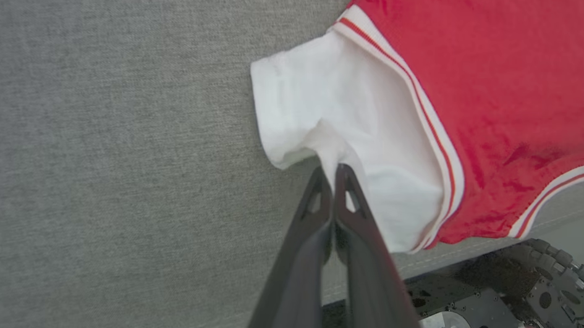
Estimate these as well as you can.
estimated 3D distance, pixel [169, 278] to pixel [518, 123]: 213 millimeters
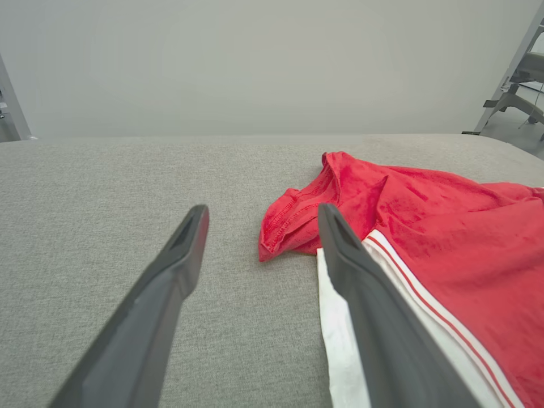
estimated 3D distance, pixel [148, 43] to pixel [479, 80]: 797 millimeters
